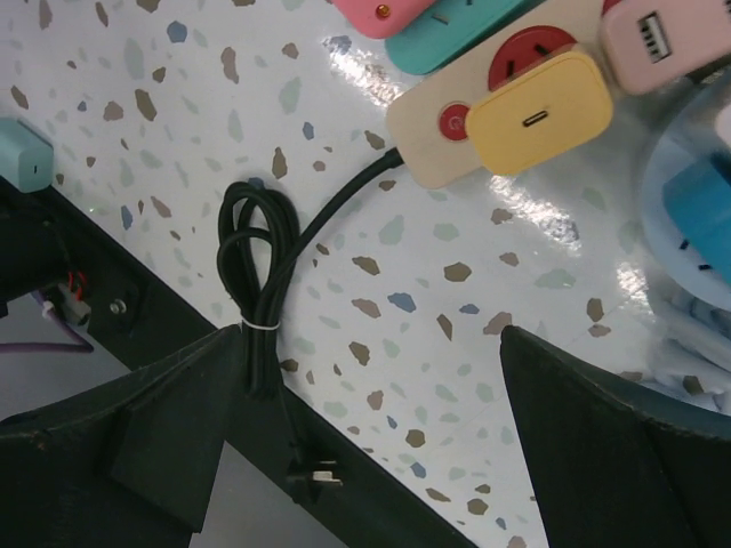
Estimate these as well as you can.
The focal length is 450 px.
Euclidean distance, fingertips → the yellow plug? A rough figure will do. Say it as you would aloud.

nine centimetres

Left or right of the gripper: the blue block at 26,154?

left

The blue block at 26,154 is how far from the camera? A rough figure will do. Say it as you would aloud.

thirty-four centimetres

